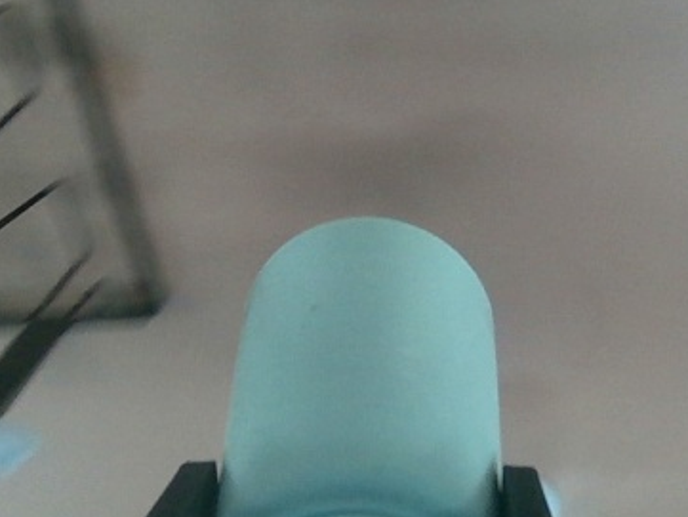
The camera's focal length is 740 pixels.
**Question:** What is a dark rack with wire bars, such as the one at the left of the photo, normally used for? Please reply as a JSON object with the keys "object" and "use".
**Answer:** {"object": "dark wire rack", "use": "holding or draining items such as dishes"}

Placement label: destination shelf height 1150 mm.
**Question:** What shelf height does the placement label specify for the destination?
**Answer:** The label specifies a shelf height of 1150 mm.

**Question:** Need the farther of the pale mint green cup at <357, 420> and pixel <357, 14> from the camera.
**Answer:** pixel <357, 14>

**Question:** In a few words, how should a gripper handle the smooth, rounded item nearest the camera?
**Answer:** Grip both sides gently and evenly.

**Question:** What's the range from the camera to pixel <195, 31> (centimeters)? No need to be exact. Spell it out.
**Answer:** thirty-five centimetres

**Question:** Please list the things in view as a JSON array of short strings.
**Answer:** ["pale mint green cup-like object", "dark gripper fingers", "dark wire rack", "plain greyish surface"]

**Question:** need distance the pale mint green cup at <357, 420> to pixel <443, 142>
Answer in centimeters. No need to be exact. Spell it out.
**Answer:** twenty-four centimetres

